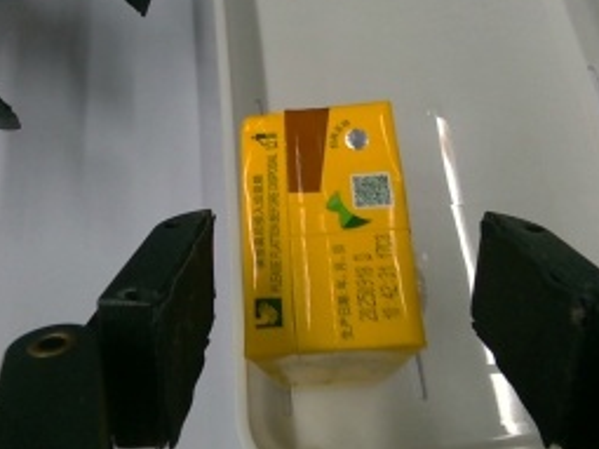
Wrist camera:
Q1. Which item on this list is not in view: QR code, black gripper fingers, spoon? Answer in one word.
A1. Spoon

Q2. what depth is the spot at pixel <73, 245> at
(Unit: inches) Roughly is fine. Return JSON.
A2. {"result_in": 9}

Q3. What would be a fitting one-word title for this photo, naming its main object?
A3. Carton

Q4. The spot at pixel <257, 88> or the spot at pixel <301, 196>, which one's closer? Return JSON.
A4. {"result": "spot at pixel <301, 196>"}

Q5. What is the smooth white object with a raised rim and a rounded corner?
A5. A white plastic tray

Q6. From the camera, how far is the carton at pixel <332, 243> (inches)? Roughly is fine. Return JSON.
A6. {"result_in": 5}

